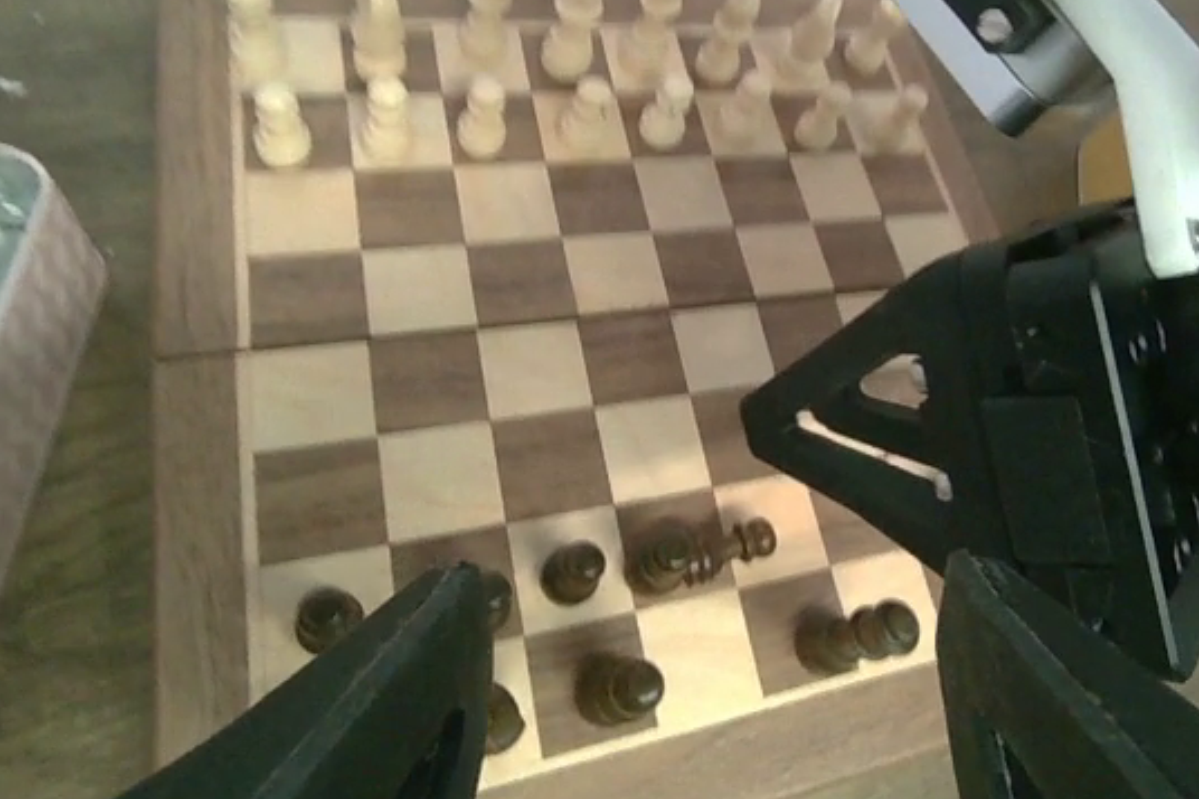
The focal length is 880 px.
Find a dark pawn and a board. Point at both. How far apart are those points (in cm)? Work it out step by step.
Dark pawn: pixel (620, 688), depth ≈ 19.7 cm
Board: pixel (491, 363), depth ≈ 25.9 cm
Gap in the image plane ≈ 8.2 cm
Depth gap = 25.9 − 19.7 = 6.2 cm
Straight-line distance = √(gap in the image plane² + depth gap²) = √(8.2² + 6.2²) = 10.3 cm
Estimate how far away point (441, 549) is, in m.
0.232
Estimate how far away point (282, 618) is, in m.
0.214
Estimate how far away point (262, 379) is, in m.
0.237
